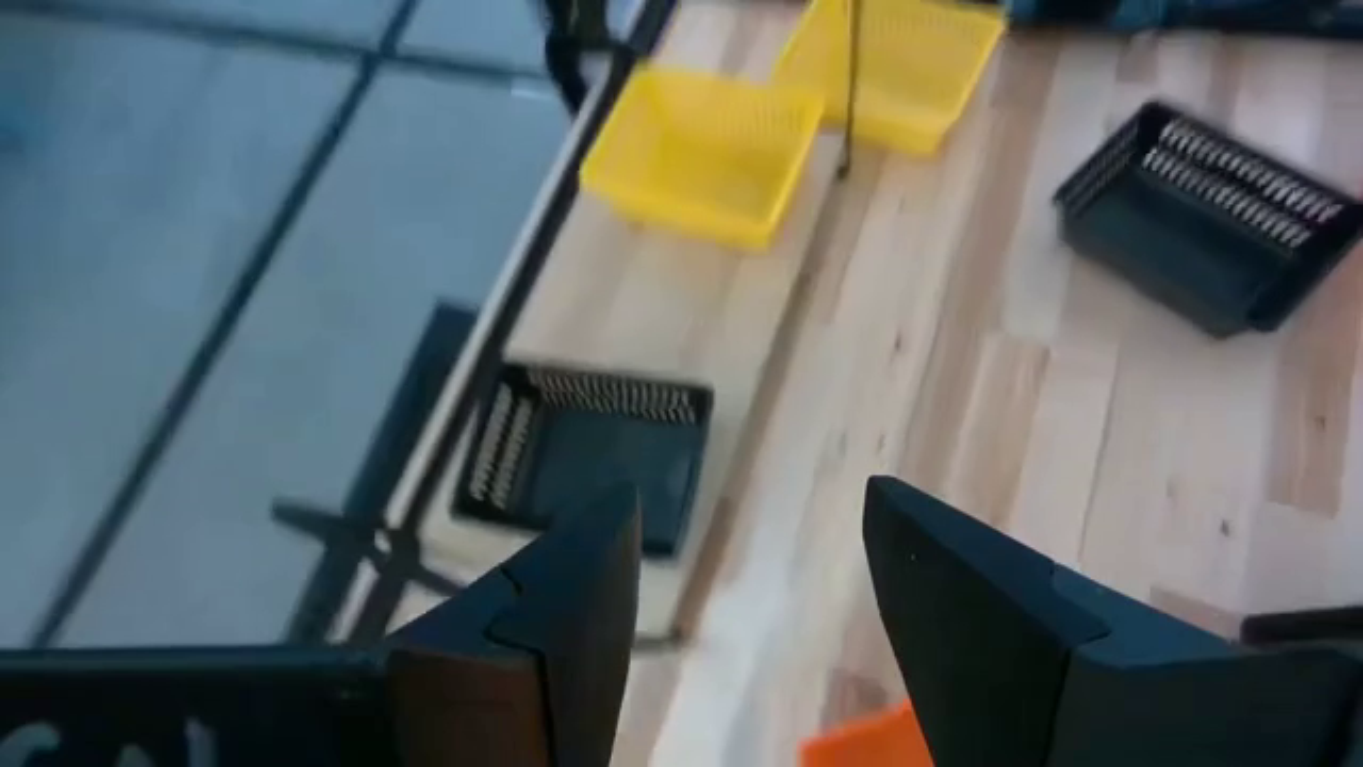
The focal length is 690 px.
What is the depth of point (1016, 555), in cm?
7.7
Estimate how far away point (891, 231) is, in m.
0.549
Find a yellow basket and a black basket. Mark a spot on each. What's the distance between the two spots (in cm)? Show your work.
Yellow basket: at (703, 145), depth ≈ 56.9 cm
Black basket: at (1223, 231), depth ≈ 49.0 cm
Difference in the image plane ≈ 38.2 cm
Depth difference = 56.9 - 49.0 = 7.9 cm
Straight-line distance = √(difference in the image plane² + depth difference²) = √(38.2² + 7.9²) = 39.0 cm
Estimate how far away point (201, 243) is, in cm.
194.0
